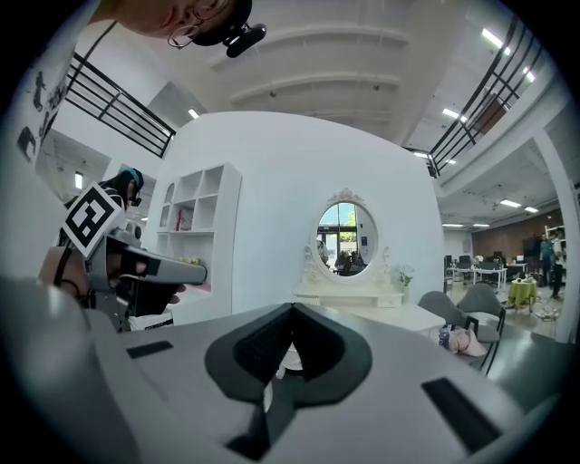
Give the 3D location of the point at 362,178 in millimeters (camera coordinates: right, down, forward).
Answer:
(599, -480, 1048)

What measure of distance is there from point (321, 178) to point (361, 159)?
1.388ft

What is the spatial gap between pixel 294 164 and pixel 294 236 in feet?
2.244

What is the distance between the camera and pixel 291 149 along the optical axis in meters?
1.253

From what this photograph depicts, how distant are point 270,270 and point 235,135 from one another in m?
1.745

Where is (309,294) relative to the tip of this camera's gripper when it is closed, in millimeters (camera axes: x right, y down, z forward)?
(124, 348, 752)

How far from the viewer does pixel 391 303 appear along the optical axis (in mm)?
726

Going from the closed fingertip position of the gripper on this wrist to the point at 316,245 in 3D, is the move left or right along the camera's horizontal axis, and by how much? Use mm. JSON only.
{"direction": "right", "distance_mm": 194}

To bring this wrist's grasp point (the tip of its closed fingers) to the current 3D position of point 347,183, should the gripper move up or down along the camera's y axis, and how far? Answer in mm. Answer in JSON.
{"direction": "up", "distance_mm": 481}

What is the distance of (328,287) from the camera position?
956 millimetres

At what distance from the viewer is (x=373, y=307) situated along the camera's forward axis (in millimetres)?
771

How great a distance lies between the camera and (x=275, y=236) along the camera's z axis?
116.1cm

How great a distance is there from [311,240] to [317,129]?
3.899 ft

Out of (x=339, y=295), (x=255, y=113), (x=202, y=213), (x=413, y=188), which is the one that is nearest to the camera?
(x=339, y=295)

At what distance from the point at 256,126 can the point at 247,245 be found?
1.484m

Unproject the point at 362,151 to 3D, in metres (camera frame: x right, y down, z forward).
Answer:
(0.657, -0.772, 1.088)

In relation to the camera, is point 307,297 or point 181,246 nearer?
point 307,297

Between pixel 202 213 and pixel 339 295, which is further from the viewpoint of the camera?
pixel 202 213

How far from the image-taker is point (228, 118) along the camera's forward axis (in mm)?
1630

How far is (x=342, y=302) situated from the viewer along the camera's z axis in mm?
873

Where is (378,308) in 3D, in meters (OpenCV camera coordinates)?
(0.568, 0.488, 0.748)

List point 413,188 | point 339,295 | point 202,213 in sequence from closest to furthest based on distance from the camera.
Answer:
1. point 339,295
2. point 413,188
3. point 202,213

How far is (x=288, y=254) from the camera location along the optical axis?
1114mm

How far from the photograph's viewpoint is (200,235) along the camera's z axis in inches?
46.94

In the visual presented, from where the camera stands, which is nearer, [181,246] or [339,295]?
[339,295]

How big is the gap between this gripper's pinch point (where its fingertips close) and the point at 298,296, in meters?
0.859

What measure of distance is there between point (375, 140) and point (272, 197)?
3.842ft
